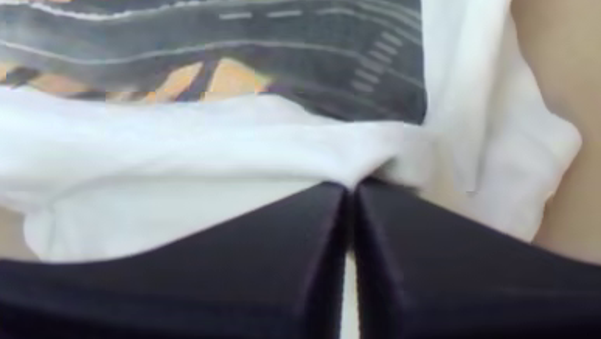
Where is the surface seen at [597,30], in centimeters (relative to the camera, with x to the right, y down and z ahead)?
(14.0, -6.1, 21.8)

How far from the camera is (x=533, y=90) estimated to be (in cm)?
20.7

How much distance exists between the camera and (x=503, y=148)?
0.667 ft

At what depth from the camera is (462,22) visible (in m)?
0.208

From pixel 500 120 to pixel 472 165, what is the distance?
2.2 centimetres

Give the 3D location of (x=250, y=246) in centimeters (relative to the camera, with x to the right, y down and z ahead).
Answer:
(-0.6, 1.0, 6.6)

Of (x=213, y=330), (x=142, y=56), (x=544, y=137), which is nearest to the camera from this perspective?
(x=213, y=330)

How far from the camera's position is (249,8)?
262mm

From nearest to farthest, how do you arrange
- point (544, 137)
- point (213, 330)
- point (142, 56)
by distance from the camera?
point (213, 330)
point (544, 137)
point (142, 56)

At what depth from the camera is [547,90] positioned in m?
0.221

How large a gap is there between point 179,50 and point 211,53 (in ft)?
0.065

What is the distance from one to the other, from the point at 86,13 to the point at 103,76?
1.77 inches

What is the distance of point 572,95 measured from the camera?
8.56 inches

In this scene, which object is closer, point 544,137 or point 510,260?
point 510,260

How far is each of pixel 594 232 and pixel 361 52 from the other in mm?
135

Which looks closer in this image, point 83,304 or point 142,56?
point 83,304

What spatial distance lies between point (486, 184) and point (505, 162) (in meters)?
0.012

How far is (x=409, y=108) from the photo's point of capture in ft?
0.754

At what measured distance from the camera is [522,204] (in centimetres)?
20.1

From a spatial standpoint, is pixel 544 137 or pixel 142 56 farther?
pixel 142 56

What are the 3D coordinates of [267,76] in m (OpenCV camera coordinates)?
(-0.016, -0.044, 0.253)

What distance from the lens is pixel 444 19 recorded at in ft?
0.737

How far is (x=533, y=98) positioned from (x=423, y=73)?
5.1cm
